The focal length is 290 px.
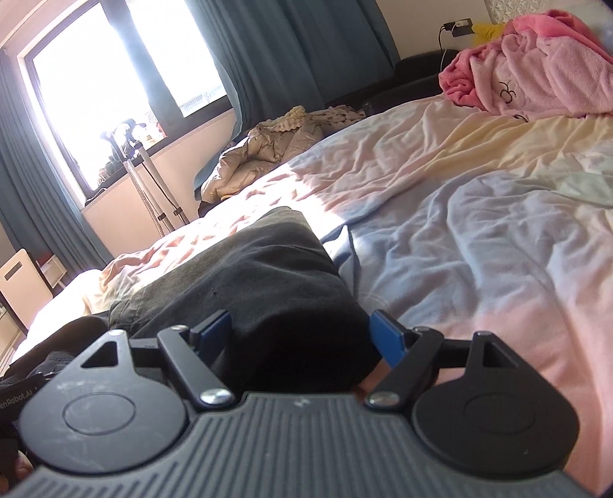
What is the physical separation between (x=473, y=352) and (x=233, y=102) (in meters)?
1.71

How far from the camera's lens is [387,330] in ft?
0.36

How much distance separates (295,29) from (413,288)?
1.81 metres

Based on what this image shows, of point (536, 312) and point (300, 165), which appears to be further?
point (300, 165)

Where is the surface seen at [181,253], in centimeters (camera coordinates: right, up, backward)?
(-21.2, -1.2, -48.6)

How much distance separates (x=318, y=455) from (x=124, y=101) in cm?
213.5

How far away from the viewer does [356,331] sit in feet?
0.48

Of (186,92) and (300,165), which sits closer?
(300,165)

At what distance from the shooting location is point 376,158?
50.5 cm

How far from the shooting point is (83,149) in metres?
1.53

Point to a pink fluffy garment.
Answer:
(536, 61)

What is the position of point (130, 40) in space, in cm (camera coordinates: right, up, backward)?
(-113.1, 137.7, -127.4)

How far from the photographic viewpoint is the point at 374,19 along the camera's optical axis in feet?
4.73

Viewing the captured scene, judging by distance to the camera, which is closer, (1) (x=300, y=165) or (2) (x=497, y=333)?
(2) (x=497, y=333)

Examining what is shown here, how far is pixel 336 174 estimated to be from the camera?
1.699 feet

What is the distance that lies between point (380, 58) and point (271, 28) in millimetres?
762

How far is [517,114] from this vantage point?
0.41 meters

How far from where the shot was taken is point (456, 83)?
0.53 metres
